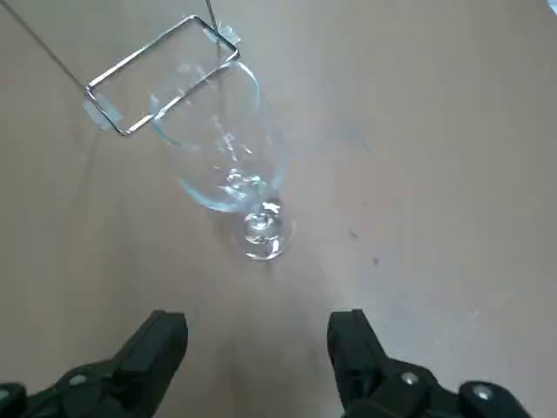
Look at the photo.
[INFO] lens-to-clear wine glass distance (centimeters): 41.2
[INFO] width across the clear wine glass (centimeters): 13.2
